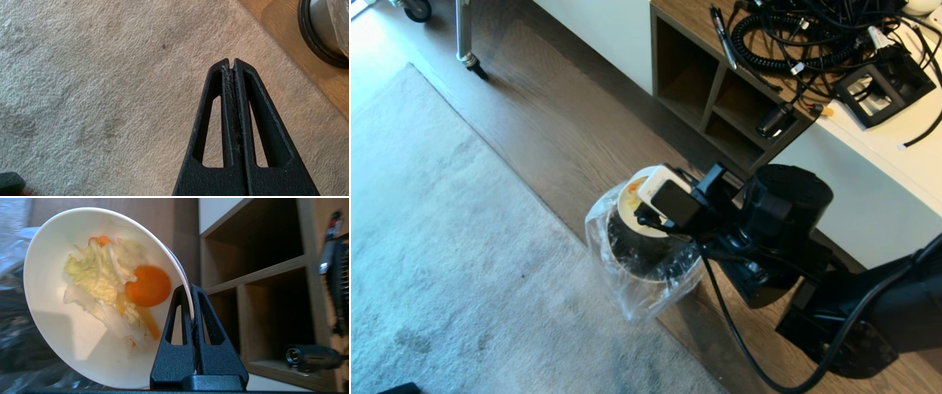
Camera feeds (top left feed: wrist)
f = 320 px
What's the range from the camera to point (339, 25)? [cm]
44.1
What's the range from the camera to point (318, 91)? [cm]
65.3
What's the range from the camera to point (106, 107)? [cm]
67.5
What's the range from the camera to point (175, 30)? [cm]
67.9
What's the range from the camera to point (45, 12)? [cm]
69.7
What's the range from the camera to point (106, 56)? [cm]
68.3
